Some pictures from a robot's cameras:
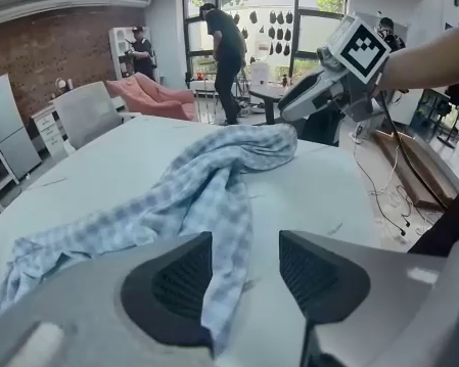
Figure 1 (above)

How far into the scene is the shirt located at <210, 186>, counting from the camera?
208 millimeters
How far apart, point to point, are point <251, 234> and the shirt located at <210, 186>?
80 millimeters
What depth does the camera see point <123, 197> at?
235 millimeters
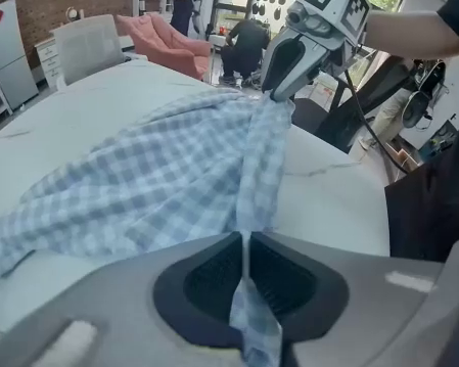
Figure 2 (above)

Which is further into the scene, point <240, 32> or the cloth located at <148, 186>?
Point <240, 32>
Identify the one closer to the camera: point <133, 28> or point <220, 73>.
Point <133, 28>
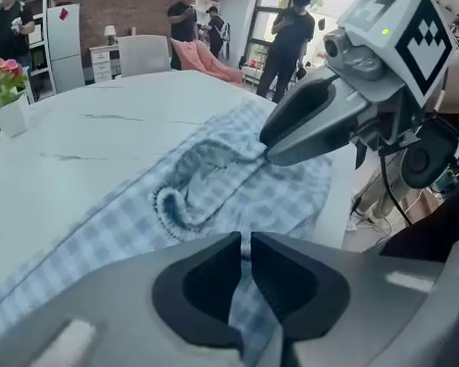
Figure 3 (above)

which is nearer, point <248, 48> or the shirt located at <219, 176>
The shirt located at <219, 176>
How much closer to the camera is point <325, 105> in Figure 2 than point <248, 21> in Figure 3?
550 millimeters
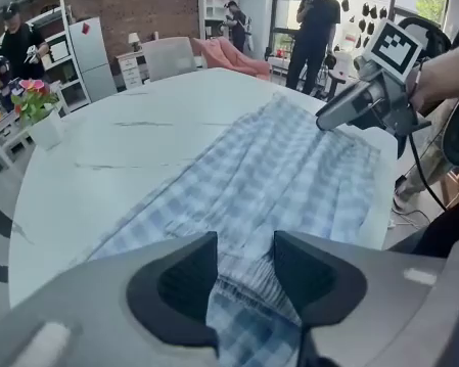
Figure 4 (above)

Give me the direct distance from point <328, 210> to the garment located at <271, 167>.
82 millimeters
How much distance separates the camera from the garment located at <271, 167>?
185 millimeters
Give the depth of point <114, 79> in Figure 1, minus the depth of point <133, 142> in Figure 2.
2473 millimeters
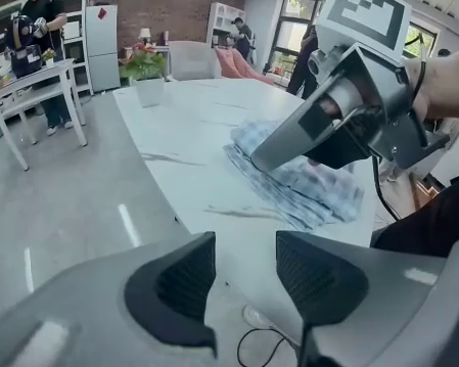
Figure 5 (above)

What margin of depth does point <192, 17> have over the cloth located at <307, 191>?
2087 millimeters
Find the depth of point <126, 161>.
1197 millimeters
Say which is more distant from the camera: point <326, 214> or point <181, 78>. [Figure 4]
Point <181, 78>
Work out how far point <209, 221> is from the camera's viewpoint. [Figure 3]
147 millimeters
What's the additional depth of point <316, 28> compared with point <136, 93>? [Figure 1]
401 millimeters
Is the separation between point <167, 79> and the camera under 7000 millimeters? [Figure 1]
Yes
